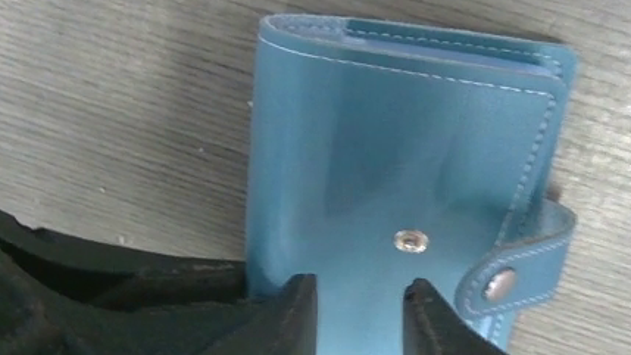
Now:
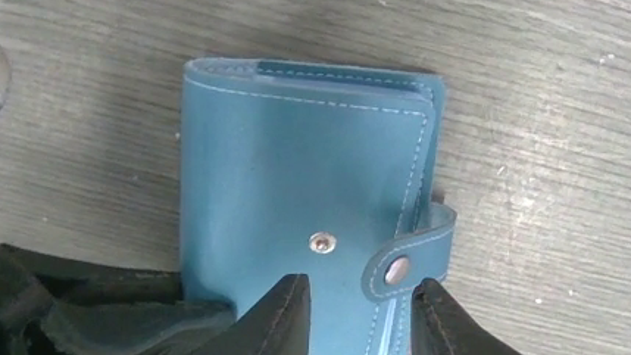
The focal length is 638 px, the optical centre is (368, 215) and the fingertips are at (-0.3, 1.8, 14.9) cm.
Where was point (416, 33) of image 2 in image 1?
out of view
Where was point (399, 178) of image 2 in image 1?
[510, 171]
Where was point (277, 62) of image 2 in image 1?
[370, 22]
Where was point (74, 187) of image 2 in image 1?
[135, 157]
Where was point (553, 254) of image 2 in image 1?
out of view
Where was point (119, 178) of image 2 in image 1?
[184, 150]
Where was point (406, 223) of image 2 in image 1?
[513, 224]
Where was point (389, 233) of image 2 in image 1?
[492, 236]
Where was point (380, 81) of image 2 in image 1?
[495, 50]
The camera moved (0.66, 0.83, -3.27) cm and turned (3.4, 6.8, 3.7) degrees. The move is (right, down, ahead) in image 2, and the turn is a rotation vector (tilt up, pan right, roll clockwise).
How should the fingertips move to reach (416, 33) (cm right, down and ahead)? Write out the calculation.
Match in image 1: out of view, so can't triangulate
Depth ≈ 19.7 cm
Right of the camera = (x - centre x) × depth / focal length = (416 - 368) × 19.7 / 638 = 1.5 cm
Down from the camera = (y - centre y) × depth / focal length = (33 - 215) × 19.7 / 638 = -5.6 cm
From the fingertips = (right, down, depth) - fingertips = (1.5, -5.6, 19.7) - (-0.3, 1.8, 14.9) = (1.8, -7.4, 4.8) cm
Between the fingers? no
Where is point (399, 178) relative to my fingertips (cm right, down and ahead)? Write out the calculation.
Match in image 1: (510, 171)
Lens distortion: small
Without the rotation = (510, 171) rotated by (-3.4, -6.8, -3.7) degrees = (430, 203)
Parallax in x = 430 - 399 = 31 px
Pixels from centre = 430 - 368 = 62 px
Depth = (focal length × move right - pixels from centre × move ahead) / parallax = (638 × 0.66 - 62 × (-3.27)) / 31 = (421.08 - (-202.74)) / 31 = 623.82 / 31 = 20.1 cm
Right of the camera = (x - centre x) × depth / focal length = (399 - 368) × 20.1 / 638 = 1.0 cm
Down from the camera = (y - centre y) × depth / focal length = (178 - 215) × 20.1 / 638 = -1.2 cm
From the fingertips = (right, down, depth) - fingertips = (1.0, -1.2, 20.1) - (-0.3, 1.8, 14.9) = (1.3, -3.0, 5.2) cm
Between the fingers? no
